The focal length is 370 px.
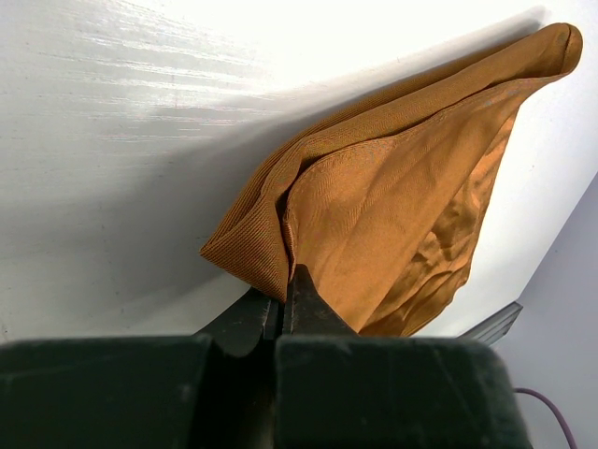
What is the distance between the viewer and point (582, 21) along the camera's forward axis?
0.25 meters

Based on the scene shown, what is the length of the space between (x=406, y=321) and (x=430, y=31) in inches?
8.12

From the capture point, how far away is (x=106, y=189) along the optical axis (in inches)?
4.16

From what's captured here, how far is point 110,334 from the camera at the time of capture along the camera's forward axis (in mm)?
132

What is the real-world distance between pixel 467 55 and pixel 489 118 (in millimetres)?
39

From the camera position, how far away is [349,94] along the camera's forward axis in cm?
14.7

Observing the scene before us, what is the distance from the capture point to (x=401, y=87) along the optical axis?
0.528 ft

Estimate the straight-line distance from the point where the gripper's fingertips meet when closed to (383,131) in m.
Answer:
0.07

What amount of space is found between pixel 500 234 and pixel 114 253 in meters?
0.37

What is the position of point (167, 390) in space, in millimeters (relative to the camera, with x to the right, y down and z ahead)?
(-11, 14, 31)

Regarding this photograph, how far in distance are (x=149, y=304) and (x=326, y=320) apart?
0.08 metres

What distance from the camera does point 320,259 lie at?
170 millimetres

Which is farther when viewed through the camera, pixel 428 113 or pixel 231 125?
pixel 428 113

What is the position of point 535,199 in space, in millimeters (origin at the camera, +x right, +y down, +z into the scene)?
(253, -33, 392)

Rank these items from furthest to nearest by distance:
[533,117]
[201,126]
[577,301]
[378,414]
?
[577,301]
[533,117]
[201,126]
[378,414]

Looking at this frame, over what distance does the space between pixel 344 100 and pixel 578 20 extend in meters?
0.21

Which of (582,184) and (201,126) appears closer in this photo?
(201,126)

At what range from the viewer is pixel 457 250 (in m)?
0.28

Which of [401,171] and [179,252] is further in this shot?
[401,171]

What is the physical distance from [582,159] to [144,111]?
50.8 centimetres

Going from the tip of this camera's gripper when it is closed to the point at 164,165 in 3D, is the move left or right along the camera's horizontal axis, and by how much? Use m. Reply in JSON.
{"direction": "left", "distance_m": 0.037}

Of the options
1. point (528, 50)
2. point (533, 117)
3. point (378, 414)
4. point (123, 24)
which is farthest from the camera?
point (533, 117)

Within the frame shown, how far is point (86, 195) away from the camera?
0.338ft

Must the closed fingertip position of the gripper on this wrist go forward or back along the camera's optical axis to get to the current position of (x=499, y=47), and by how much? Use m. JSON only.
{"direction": "forward", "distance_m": 0.047}

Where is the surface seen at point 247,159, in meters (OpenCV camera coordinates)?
(-0.020, -0.025, 0.131)

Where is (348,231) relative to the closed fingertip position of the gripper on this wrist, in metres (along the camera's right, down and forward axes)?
(0.028, -0.015, 0.025)

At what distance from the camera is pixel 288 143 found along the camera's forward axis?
0.441 feet
